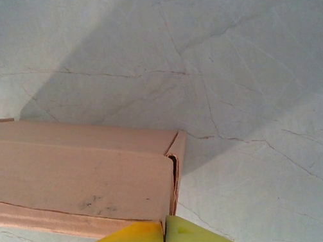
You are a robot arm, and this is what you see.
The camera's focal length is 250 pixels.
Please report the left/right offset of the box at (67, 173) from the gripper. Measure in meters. Left: 0.042 meters
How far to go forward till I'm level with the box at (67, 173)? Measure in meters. 0.024 meters
